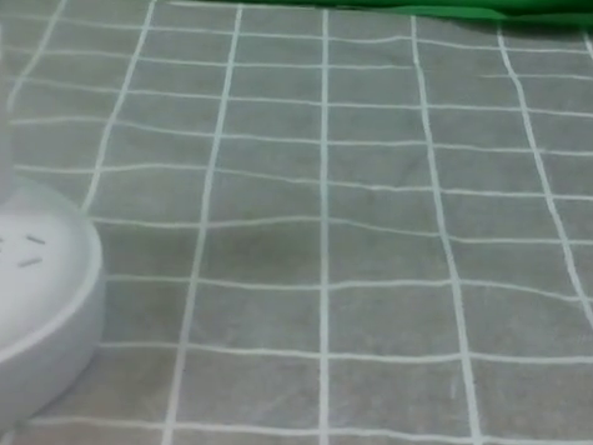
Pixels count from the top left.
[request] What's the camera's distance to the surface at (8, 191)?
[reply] Estimated at 399 mm.
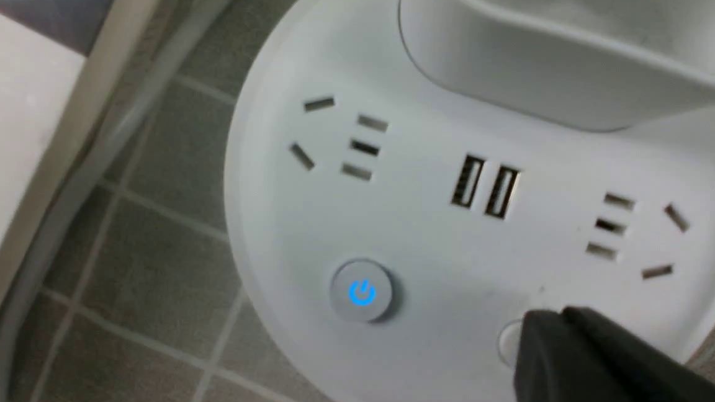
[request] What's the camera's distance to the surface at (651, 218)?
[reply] Estimated at 136 mm.
